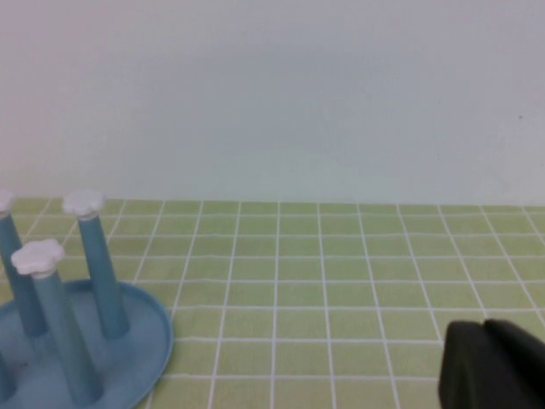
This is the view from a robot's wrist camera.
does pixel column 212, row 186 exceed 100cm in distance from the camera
No
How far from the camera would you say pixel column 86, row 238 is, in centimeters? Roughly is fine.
Depth: 41cm.
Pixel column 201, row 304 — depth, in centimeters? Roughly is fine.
I'd say 50cm.
